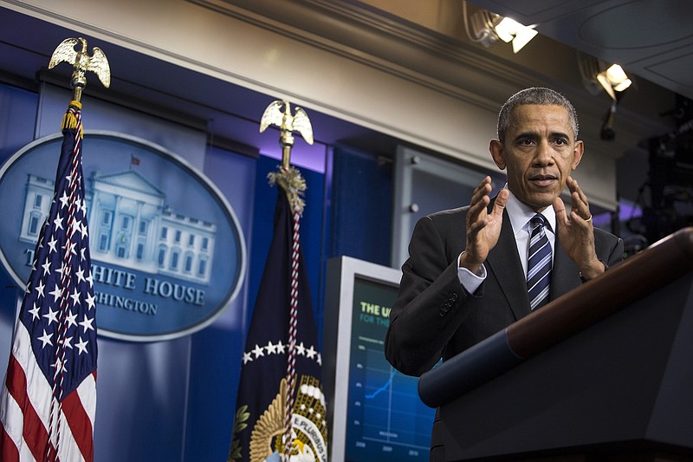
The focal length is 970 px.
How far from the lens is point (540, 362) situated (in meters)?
1.09

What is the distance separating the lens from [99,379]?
4336mm

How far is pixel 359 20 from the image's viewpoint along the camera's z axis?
4.98 metres

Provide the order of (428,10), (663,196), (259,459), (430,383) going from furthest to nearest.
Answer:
(663,196) > (428,10) > (259,459) > (430,383)

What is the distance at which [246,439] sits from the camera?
13.6 ft

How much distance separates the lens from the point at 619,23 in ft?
15.0

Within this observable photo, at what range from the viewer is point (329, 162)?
5.41m

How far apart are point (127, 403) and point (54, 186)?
40.8 inches

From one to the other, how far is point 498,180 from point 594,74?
2.79 feet

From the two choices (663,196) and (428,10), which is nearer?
(428,10)

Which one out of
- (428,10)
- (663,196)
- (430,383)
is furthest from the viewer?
(663,196)

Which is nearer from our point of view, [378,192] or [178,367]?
[178,367]

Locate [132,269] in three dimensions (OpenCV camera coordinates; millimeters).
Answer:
(-1004, 179, 4543)

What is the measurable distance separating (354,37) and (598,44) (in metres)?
1.24

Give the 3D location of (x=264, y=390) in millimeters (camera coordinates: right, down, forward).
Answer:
(-363, 706, 4277)

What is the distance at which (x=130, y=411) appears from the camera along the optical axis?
14.5 feet

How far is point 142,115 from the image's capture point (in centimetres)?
482

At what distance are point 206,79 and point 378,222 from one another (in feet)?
4.26

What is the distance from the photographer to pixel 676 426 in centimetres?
95

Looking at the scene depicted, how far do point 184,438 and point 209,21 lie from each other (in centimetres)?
202

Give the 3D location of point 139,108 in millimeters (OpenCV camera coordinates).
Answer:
(-1026, -607, 4797)

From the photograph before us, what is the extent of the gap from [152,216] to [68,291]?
37.9 inches
